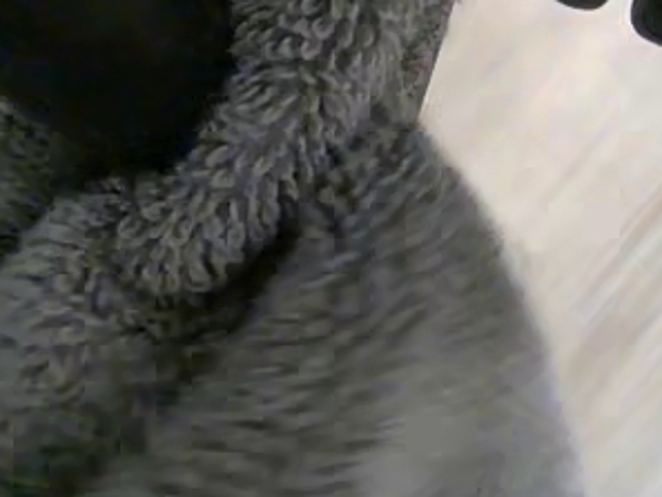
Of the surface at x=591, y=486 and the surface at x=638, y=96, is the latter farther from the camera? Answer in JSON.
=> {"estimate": true}
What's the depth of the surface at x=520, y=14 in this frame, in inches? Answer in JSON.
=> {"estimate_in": 30.0}
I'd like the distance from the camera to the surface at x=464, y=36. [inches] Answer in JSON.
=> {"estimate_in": 30.4}
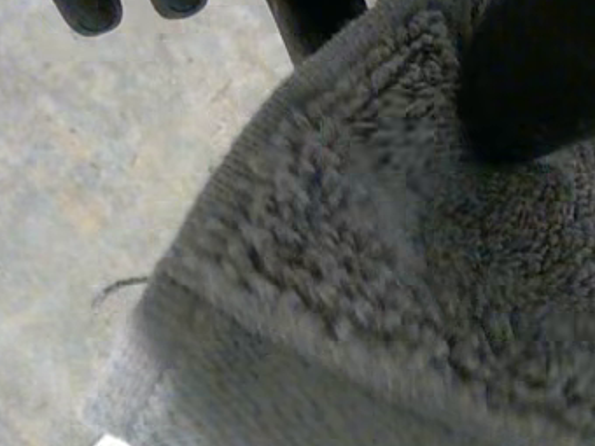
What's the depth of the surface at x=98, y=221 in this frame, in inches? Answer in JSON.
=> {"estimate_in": 23.8}
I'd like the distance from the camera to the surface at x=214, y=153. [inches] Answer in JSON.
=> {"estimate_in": 24.7}
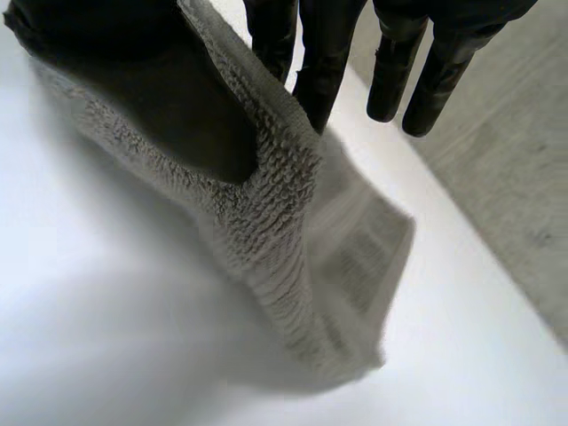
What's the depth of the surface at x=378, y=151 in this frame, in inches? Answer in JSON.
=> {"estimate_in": 22.8}
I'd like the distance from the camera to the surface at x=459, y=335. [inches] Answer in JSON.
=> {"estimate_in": 14.9}
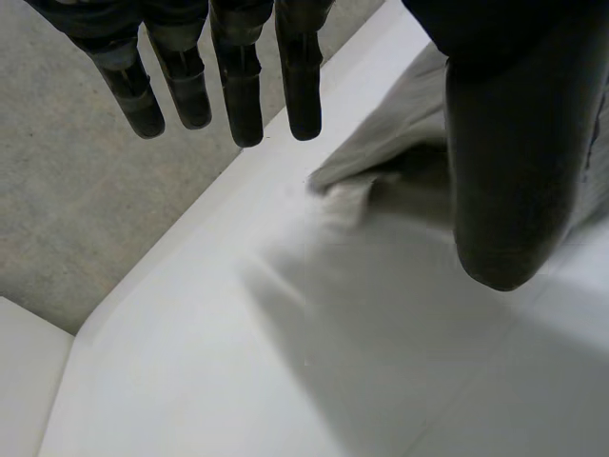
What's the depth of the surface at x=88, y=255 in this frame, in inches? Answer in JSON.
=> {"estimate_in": 22.0}
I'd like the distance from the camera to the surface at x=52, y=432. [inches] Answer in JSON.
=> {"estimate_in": 14.1}
